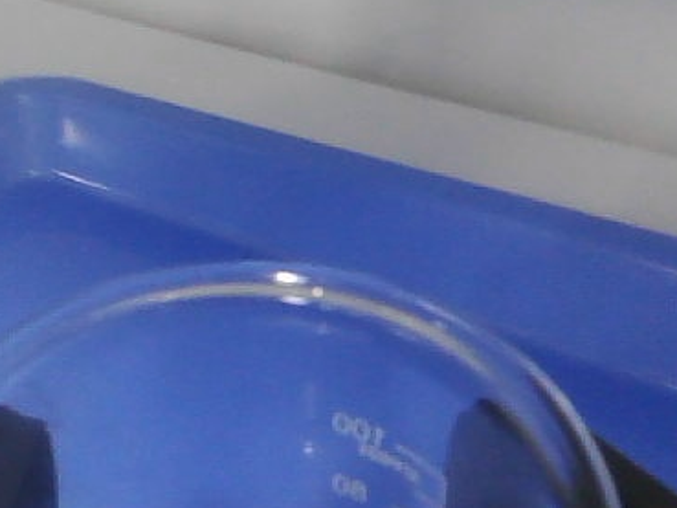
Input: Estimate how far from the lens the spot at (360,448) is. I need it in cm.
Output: 12 cm
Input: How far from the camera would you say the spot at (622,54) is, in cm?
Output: 34 cm
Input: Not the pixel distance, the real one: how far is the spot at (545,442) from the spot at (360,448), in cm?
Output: 3 cm
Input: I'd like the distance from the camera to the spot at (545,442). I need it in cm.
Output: 9 cm
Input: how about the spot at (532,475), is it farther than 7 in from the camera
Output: no
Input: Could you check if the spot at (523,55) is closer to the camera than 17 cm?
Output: no
